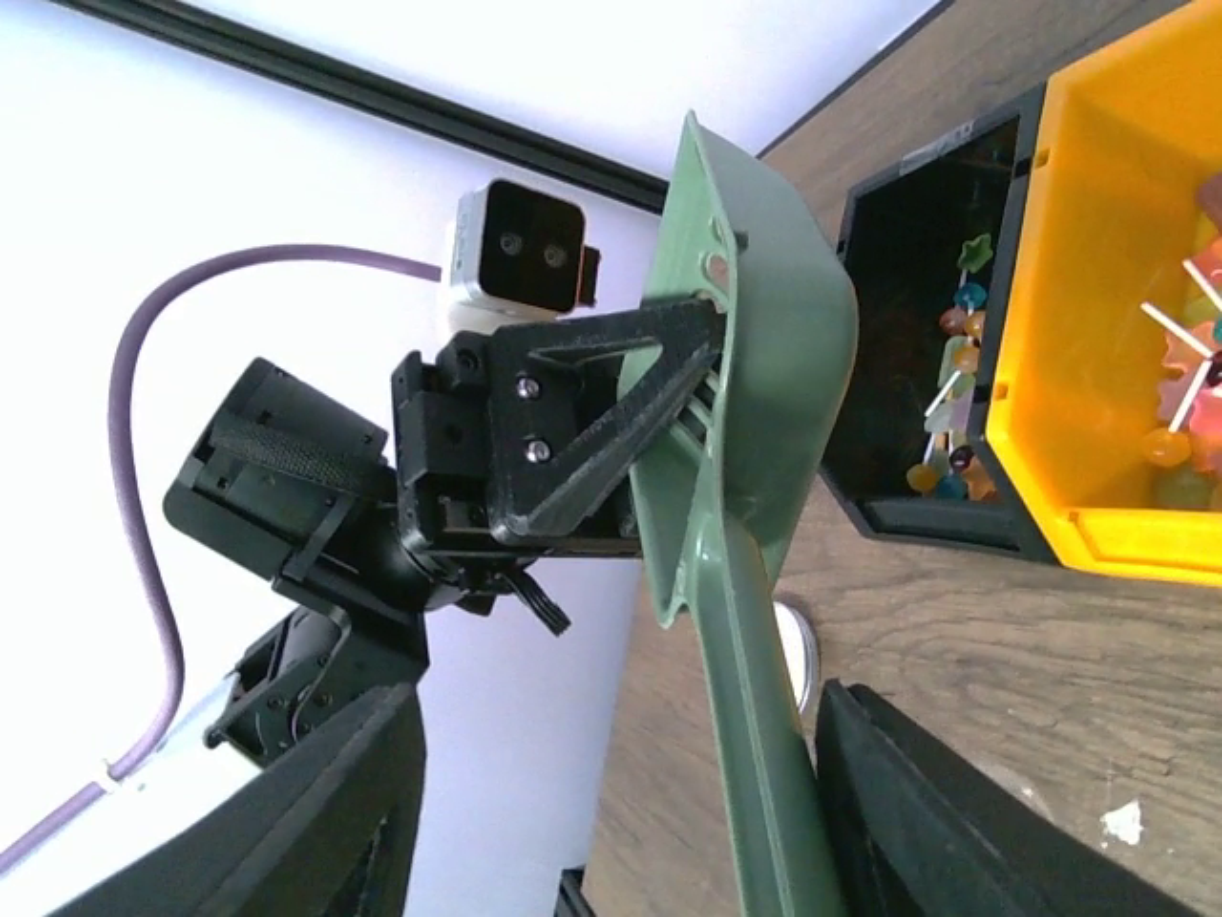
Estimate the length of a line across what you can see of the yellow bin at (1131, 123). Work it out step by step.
Physical span ~ 18.4 cm
Opposite edges: (1103, 50), (1103, 574)
Apparent span = 574 - 50 = 524 px
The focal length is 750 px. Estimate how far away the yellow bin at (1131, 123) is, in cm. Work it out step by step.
Depth = focal length * physical span / apparent span = 750 * 18.4 / 524 = 26.3 cm
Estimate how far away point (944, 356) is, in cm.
40.3
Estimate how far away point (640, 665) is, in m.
0.690
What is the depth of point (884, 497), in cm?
37.6
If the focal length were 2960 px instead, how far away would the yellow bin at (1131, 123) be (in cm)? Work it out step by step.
Depth = focal length * physical span / apparent span = 2960 * 18.4 / 524 = 103.9 cm
